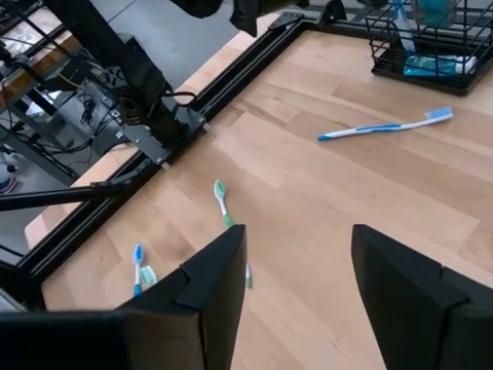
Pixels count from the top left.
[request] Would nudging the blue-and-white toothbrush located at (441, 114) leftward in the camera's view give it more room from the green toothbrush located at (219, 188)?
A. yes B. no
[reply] B.
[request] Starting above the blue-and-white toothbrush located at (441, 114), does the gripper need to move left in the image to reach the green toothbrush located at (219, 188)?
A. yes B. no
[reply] A.
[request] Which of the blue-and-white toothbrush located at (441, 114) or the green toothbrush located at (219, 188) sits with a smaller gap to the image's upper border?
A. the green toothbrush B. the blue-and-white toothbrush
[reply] B.
